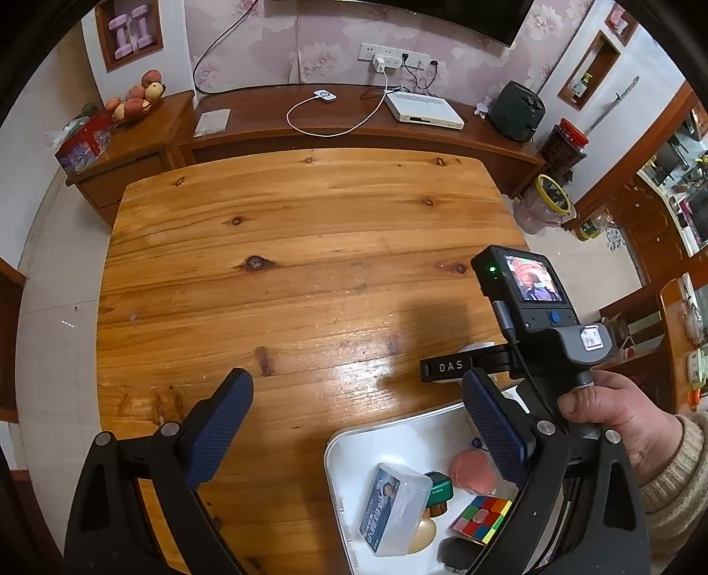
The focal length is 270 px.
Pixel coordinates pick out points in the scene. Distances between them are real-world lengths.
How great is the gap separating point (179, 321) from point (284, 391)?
137 millimetres

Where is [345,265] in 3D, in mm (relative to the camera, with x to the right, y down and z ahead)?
(-10, -35, 307)

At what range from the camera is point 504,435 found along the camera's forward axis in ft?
0.23

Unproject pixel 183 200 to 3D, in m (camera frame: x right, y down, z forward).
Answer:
(-0.235, -0.131, 0.303)

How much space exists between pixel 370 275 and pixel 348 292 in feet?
0.11

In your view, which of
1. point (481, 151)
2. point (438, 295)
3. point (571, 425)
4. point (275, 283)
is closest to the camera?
point (571, 425)

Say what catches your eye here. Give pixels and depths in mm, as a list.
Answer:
- white tray (376, 442): 240 mm

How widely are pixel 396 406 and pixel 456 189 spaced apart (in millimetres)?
336

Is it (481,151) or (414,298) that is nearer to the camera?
(414,298)

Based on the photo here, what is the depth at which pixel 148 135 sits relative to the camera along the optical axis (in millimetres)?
566

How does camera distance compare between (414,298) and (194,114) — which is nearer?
(414,298)

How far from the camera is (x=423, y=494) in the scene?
0.18 m

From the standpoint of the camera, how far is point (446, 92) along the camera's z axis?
1.04 m

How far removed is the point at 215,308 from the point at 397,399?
0.696 feet

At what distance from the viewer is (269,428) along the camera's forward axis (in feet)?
0.76

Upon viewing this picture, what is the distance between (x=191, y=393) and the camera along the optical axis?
0.741ft

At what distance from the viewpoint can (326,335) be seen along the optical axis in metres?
0.27

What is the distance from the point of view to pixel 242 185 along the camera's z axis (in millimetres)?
326
